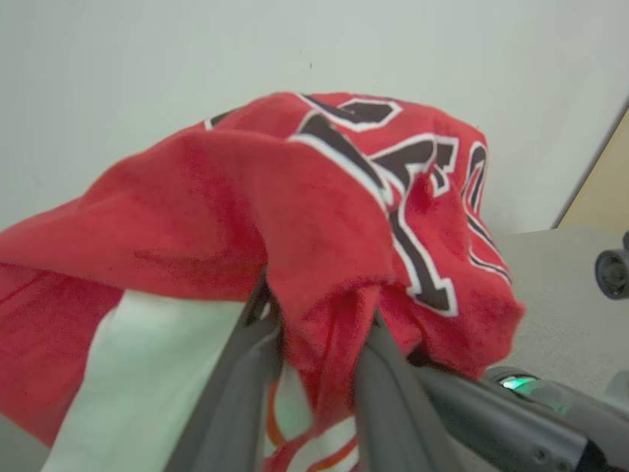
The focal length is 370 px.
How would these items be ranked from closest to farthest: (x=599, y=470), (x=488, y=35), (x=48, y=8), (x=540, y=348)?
1. (x=599, y=470)
2. (x=48, y=8)
3. (x=540, y=348)
4. (x=488, y=35)

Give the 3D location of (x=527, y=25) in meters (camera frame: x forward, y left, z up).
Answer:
(0.898, -0.517, 0.512)

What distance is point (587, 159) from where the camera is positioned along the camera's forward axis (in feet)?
4.81

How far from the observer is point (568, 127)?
1255mm

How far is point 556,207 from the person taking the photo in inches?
60.10

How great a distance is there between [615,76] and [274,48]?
1.31m

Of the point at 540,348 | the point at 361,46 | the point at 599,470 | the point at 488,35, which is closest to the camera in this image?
the point at 599,470

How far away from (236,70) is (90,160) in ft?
0.86

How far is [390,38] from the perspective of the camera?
0.71m

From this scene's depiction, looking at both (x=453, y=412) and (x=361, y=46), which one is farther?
(x=361, y=46)

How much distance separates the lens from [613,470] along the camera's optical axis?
98mm

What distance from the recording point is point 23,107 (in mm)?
453

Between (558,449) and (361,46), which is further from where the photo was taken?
(361,46)

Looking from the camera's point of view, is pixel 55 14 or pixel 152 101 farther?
pixel 152 101

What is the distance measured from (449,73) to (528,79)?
0.33 m

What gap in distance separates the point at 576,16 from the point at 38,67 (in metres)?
1.24

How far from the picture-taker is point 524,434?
10.1 centimetres

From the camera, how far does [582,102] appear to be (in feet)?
4.01

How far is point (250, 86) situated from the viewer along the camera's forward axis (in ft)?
2.00

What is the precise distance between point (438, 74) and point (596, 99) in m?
0.84

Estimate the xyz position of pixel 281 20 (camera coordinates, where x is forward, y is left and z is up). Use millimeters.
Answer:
(585, 53, 344)

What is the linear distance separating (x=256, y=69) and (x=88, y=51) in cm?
24.6

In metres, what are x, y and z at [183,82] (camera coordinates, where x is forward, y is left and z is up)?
(0.549, 0.198, 0.232)
